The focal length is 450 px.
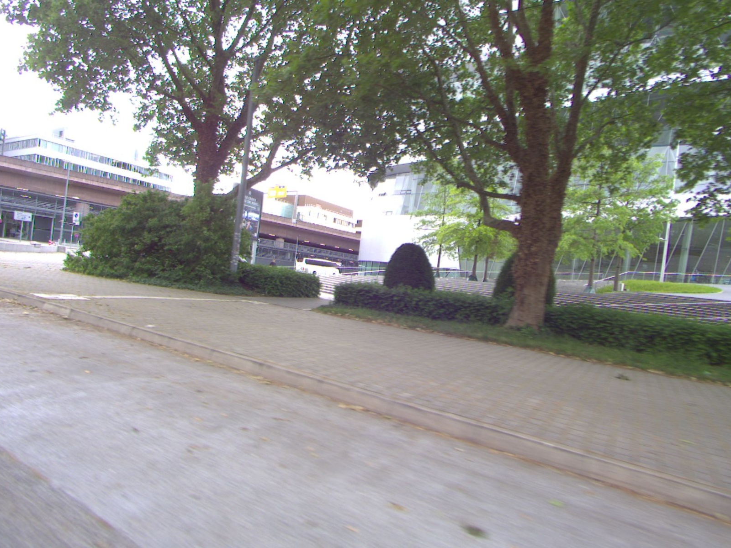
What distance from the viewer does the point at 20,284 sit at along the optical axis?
1144 cm

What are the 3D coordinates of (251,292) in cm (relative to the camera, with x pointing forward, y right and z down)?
(1755, -442, 71)

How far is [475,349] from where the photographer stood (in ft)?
32.1

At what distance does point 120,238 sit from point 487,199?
13.9 meters

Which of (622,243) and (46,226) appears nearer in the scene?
(622,243)

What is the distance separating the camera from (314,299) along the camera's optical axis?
19.4m

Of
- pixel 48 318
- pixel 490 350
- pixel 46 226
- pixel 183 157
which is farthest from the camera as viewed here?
pixel 46 226

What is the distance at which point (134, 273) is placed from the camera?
17.4m

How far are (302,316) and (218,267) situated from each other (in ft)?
25.0

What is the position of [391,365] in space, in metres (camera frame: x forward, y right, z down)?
(6.83, 0.40, 1.34)

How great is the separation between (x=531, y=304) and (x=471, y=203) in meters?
27.9

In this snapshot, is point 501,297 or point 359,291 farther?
point 359,291

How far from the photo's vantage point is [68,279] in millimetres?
14128

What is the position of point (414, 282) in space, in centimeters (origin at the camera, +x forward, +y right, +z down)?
(1591, 173, 30)

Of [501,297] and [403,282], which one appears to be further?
[403,282]

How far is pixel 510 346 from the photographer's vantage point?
37.1 ft

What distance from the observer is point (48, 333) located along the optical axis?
7.10 m

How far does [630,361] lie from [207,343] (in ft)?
30.0

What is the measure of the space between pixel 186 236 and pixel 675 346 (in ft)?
51.9

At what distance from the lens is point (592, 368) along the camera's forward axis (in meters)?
9.08

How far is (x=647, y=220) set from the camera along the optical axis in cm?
3109

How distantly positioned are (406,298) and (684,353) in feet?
25.2

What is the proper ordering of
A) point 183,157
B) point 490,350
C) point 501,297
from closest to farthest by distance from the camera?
1. point 490,350
2. point 501,297
3. point 183,157
